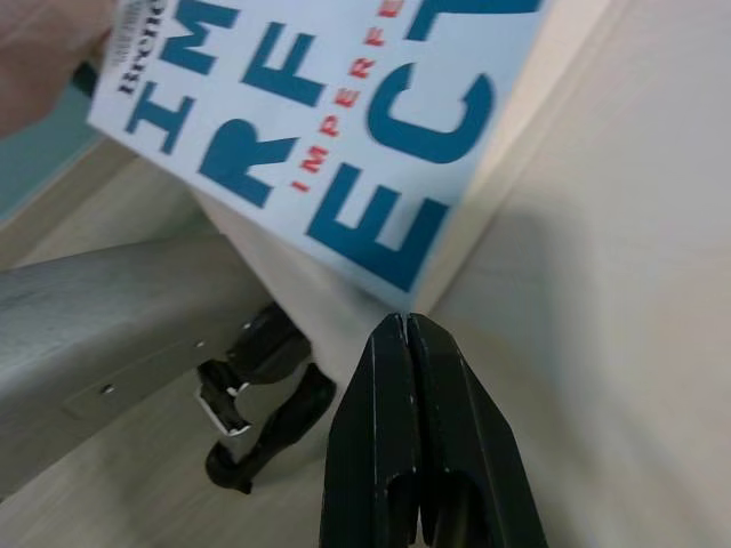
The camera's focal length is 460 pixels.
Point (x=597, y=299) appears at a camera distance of 4 inches.
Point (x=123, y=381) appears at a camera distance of 11 inches.
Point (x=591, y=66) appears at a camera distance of 5 inches.
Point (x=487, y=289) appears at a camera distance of 5 inches.
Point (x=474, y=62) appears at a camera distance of 5 inches.
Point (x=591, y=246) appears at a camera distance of 5 inches.
